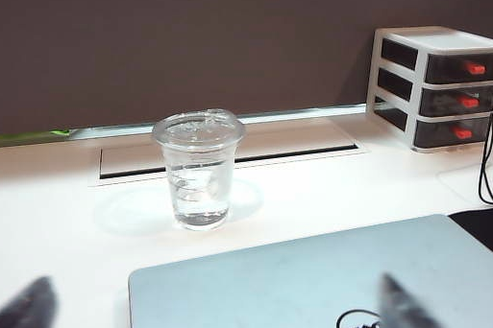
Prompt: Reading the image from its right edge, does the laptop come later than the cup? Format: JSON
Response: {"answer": "no"}

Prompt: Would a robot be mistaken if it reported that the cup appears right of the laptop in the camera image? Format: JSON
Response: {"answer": "yes"}

